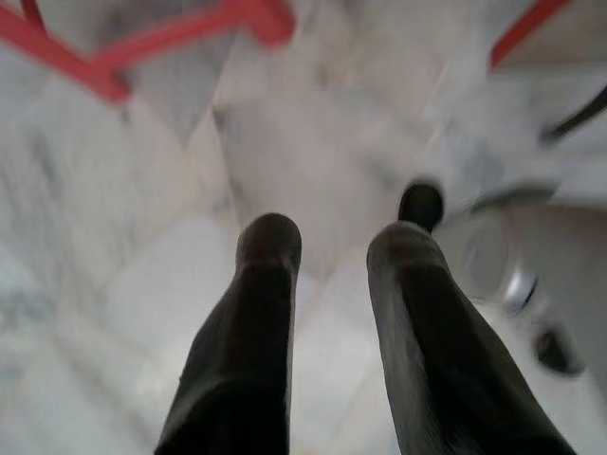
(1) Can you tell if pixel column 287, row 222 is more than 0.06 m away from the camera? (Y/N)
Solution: Y.
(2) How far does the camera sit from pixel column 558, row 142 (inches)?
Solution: 23.2 in.
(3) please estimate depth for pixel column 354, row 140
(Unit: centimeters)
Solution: 62.1 cm.
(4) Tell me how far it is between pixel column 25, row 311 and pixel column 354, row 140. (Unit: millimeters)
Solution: 696 mm.
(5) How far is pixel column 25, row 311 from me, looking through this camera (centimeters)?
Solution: 73.1 cm.
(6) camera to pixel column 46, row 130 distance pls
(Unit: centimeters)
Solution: 65.8 cm.
